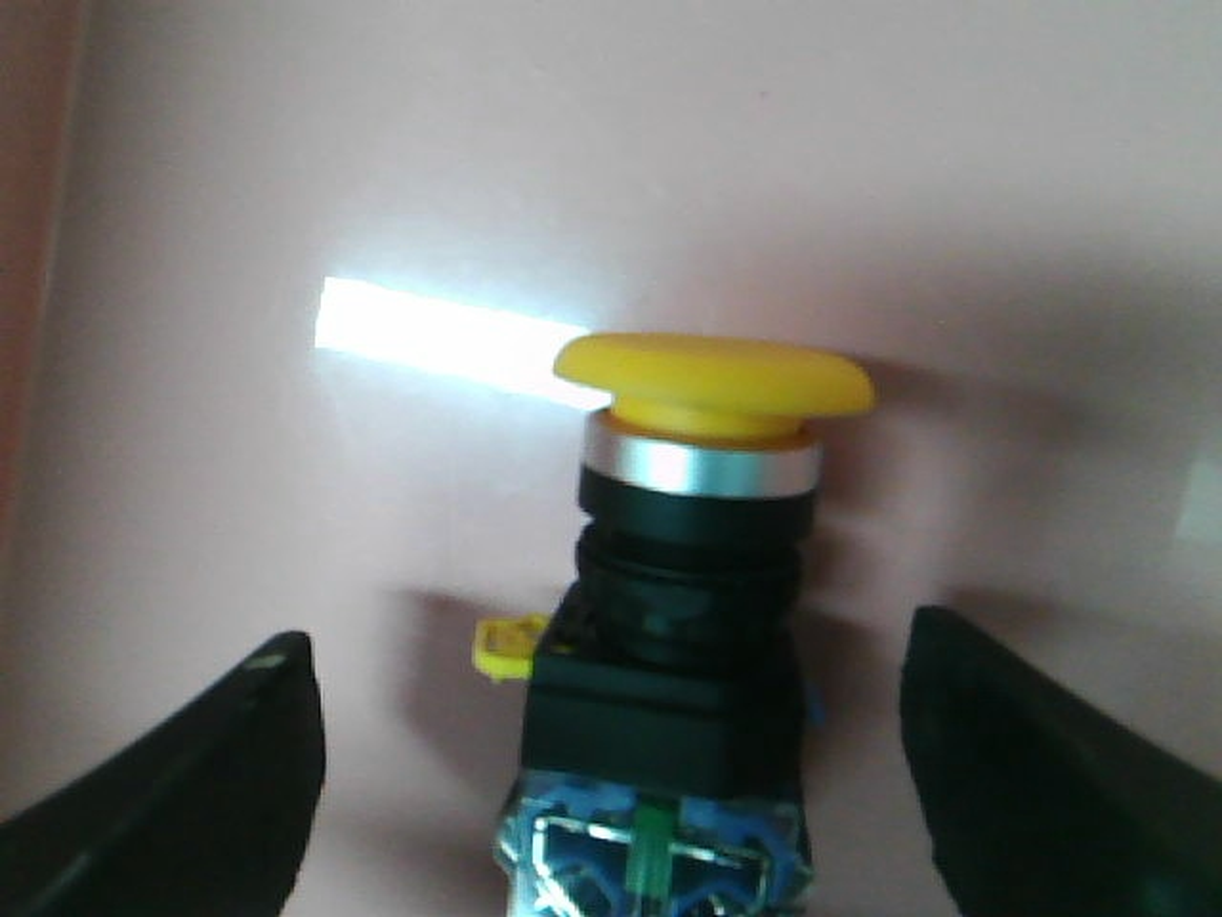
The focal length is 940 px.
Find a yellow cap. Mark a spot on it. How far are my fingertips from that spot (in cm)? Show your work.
Where the fingertips would meet: pixel (628, 694), depth ≈ 11.7 cm
Yellow cap: pixel (680, 386), depth ≈ 10.7 cm
Ahead = object depth − fingertip depth = 10.7 − 11.7 = -1.0 cm
Right of the fingertips ≈ 0.6 cm
Down from the fingertips ≈ -3.8 cm
Straight-line distance = √(ahead² + right² + down²) = √((-1.0)² + 0.6² + (-3.8)²) = 4.0 cm
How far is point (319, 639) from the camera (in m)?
0.149
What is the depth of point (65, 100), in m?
0.146
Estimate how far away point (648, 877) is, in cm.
11.1
